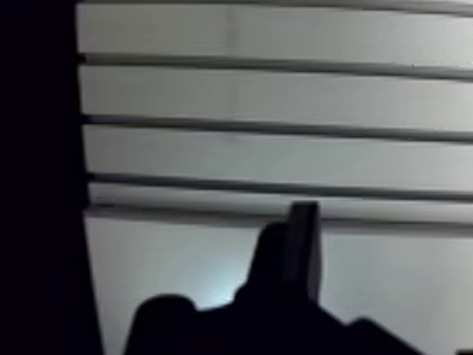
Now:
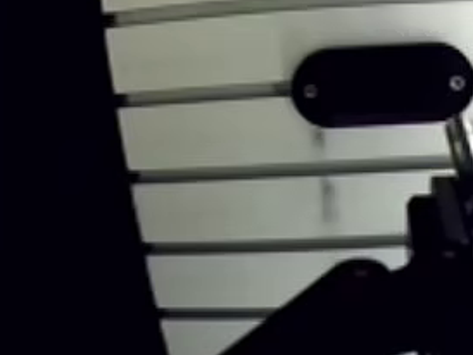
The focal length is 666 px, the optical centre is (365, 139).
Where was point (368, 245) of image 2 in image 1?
[257, 2]
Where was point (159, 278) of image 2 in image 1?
[83, 23]
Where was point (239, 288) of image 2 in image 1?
[146, 35]
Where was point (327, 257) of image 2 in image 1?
[222, 10]
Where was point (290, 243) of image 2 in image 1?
out of view
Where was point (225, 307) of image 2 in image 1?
[133, 52]
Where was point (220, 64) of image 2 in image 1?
out of view
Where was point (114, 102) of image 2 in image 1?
out of view
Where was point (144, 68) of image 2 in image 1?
out of view
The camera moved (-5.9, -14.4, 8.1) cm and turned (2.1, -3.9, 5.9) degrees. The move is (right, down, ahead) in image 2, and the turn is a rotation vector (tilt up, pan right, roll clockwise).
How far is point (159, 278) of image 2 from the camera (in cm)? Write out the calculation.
Match in image 1: (83, 23)
Lens distortion: too large to triangulate
Depth by eye ≈ 42.1 cm
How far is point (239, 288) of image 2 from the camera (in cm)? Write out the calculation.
Match in image 1: (146, 35)
Lens distortion: too large to triangulate
Depth by eye ≈ 42.2 cm
